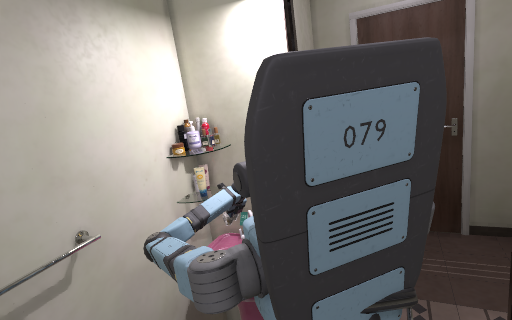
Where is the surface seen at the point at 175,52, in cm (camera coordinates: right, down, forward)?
(-40.4, -53.9, 149.9)

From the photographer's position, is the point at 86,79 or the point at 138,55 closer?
the point at 86,79

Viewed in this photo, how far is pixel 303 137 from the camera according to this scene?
49.2cm

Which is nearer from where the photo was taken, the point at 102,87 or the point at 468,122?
the point at 102,87

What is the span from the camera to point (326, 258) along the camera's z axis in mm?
589

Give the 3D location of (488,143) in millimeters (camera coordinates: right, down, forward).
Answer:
(1937, -137, 2490)

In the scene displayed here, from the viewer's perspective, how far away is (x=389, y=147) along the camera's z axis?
1.859 ft

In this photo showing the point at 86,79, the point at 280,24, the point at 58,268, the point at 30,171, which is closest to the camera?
the point at 30,171

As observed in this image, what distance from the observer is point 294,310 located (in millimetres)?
599

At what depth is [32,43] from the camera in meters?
0.907

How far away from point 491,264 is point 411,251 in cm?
225.1

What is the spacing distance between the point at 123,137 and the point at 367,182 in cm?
98.2

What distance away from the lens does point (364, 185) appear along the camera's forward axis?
574 millimetres

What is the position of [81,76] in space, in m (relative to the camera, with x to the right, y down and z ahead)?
(-0.611, -0.292, 1.046)

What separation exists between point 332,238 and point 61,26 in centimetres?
107.0

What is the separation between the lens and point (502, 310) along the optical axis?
1.873 m

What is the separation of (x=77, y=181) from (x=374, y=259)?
955 mm

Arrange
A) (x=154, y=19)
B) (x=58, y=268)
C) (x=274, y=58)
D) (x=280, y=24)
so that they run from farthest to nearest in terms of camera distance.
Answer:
(x=154, y=19) > (x=280, y=24) > (x=58, y=268) > (x=274, y=58)

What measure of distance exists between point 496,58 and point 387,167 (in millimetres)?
2504

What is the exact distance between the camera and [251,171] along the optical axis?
49.3 cm

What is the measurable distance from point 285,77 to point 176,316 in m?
1.403

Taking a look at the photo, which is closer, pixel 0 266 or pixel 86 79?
pixel 0 266

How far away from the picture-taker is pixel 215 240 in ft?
5.255
